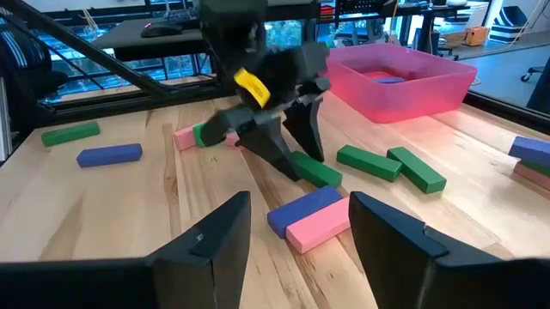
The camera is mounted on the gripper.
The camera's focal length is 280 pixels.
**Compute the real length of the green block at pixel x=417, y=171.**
75 mm

